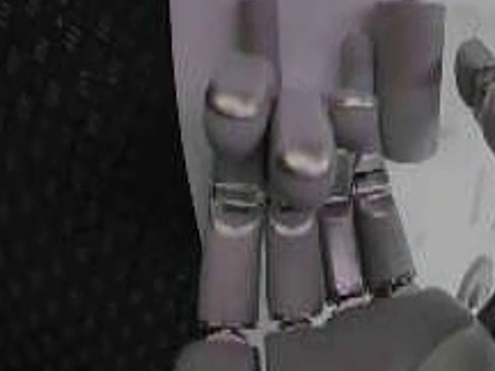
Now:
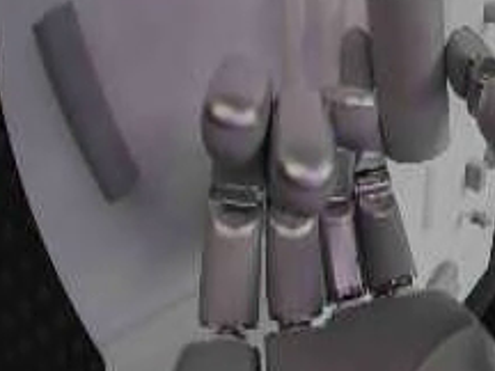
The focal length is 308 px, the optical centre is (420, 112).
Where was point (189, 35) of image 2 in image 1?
[335, 34]
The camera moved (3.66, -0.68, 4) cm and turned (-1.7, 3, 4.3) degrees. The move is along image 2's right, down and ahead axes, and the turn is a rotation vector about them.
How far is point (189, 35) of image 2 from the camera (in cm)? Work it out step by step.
In image 1: (335, 34)
Lens distortion: too large to triangulate
Depth by eye: about 9.2 cm
